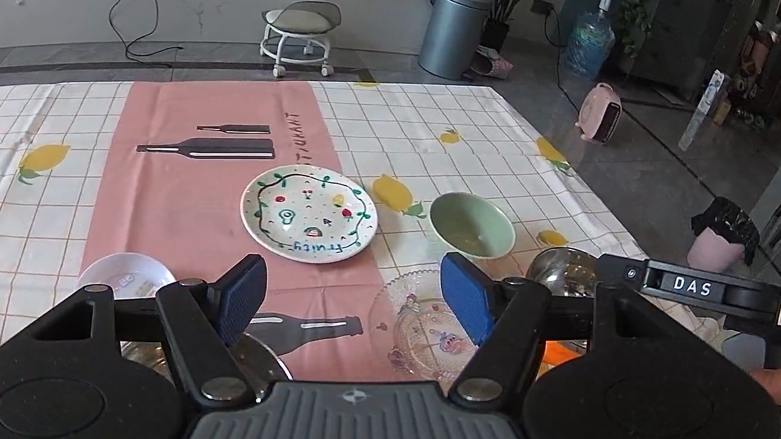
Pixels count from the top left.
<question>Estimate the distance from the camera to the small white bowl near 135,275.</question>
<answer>0.351 m</answer>
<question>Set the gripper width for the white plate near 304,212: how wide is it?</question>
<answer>0.148 m</answer>
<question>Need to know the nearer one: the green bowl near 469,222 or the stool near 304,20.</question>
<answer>the green bowl</answer>
